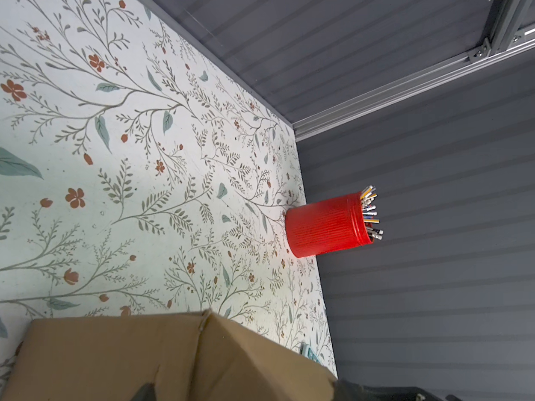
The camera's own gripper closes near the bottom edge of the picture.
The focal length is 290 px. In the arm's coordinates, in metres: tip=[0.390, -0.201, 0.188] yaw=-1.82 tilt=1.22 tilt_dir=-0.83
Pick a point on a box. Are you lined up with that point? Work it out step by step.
Box: pixel (99, 368)
Spot straight below the gripper: (234, 400)
Offset right in the image ≈ -0.001 m
Offset up in the image ≈ 0.010 m
Image right, in the arm's axes = (cos(yaw), sin(yaw)) = (cos(-1.82), sin(-1.82)) = (-0.247, -0.969)
Image up, in the arm's axes = (-sin(yaw), cos(yaw)) = (0.969, -0.247)
Move = offset right × image right + offset up × image up = -0.001 × (-0.247, -0.969) + 0.010 × (0.969, -0.247) = (0.010, -0.002) m
Target = tip + move = (0.390, -0.201) + (0.010, -0.002) = (0.400, -0.203) m
Length of the move = √(0.010² + (-0.002)²) = 0.010 m
Lined up (within 0.02 m)? 0.010 < 0.02, so yes
